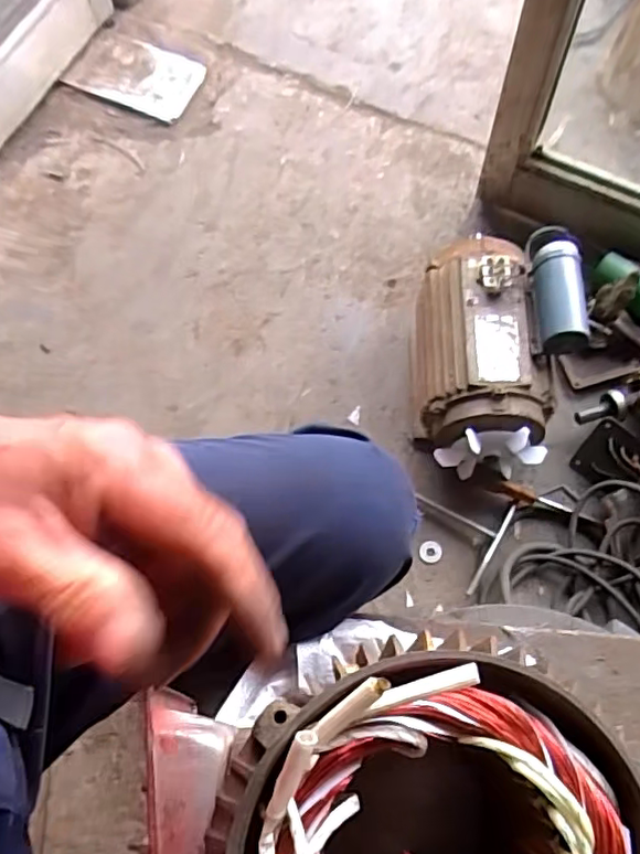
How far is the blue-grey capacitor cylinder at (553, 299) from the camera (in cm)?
76.8
